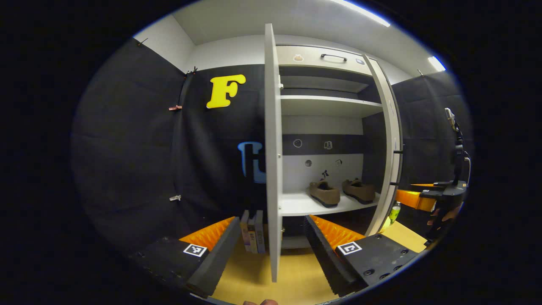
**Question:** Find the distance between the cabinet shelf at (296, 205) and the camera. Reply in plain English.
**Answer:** Roughly 501 millimeters.

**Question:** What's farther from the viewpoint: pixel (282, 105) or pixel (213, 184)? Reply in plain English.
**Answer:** That's pixel (213, 184).

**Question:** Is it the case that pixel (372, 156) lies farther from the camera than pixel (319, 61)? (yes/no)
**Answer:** yes

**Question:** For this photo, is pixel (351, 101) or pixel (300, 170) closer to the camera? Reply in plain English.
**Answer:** That's pixel (351, 101).

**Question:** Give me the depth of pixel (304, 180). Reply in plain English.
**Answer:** It's 722 millimeters away.

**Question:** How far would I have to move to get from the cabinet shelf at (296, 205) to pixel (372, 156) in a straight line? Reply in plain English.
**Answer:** Looks like 499 millimeters.

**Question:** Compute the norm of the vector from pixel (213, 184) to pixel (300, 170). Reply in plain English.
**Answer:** roughly 656 millimeters

